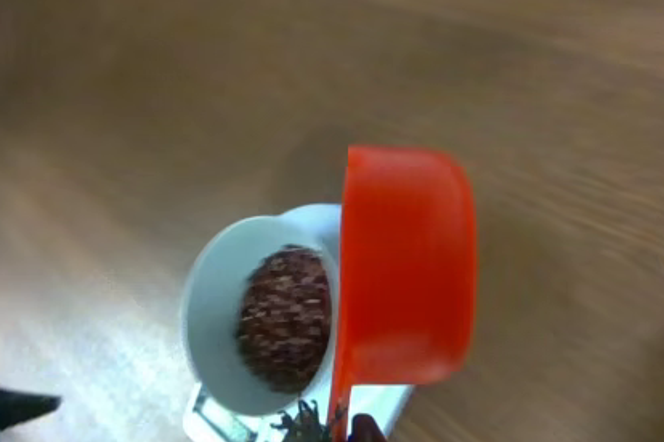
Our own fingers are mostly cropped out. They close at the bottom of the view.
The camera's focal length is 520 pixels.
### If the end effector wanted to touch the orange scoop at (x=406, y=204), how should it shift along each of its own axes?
0.012 m right / 0.037 m up / 0.023 m forward

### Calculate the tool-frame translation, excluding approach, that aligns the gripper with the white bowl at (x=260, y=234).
0.056 m left / 0.062 m down

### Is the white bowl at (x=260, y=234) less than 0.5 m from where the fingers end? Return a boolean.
True

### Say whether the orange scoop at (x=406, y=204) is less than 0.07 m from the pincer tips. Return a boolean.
True

